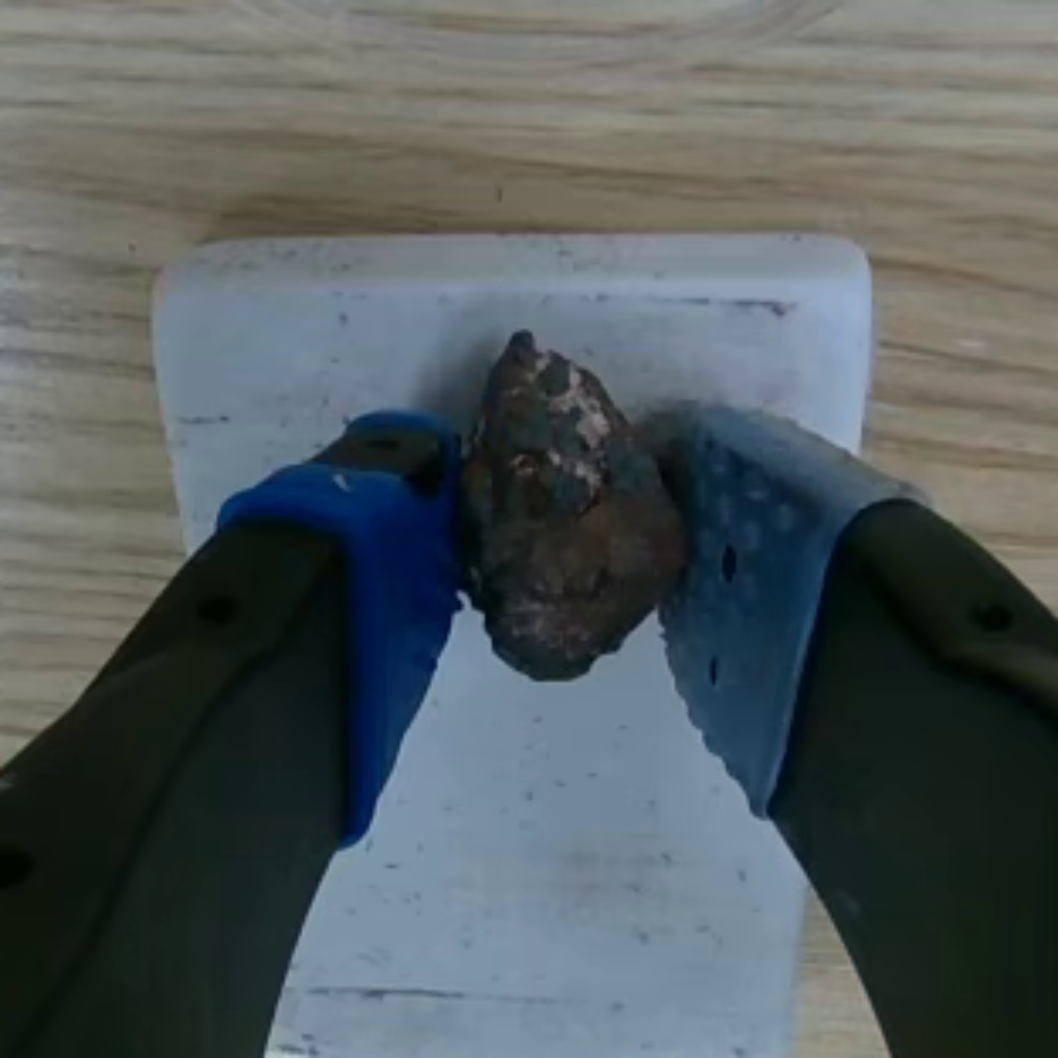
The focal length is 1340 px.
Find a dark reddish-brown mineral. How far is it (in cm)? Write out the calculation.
Pixel: (567, 520)
Endpoints: (462, 544), (653, 455)
Apparent size = √((653 − 462)² + (544 − 455)²) = 211 px
Actual size ≈ 2.0 cm
Distance = focal length × actual size / apparent size = 1340 × 2.0 / 211 = 12.7 cm
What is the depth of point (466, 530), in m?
0.131
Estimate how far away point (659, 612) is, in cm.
12.5
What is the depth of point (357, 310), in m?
0.110
